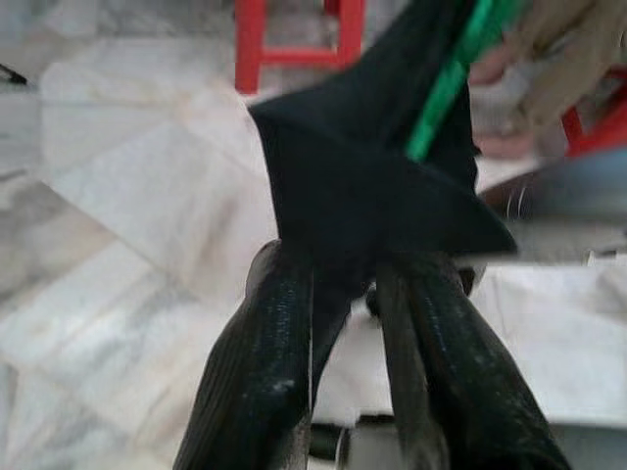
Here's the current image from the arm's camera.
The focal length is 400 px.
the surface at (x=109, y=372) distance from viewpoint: 28.7 in
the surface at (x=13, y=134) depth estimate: 35.1 in
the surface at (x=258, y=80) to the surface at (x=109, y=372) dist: 29.6 in
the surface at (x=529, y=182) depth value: 15.2 in
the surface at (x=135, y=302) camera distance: 31.0 in
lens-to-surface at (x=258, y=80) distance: 39.8 in
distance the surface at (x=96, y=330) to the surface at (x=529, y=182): 30.4 in
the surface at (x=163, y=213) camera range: 34.2 in
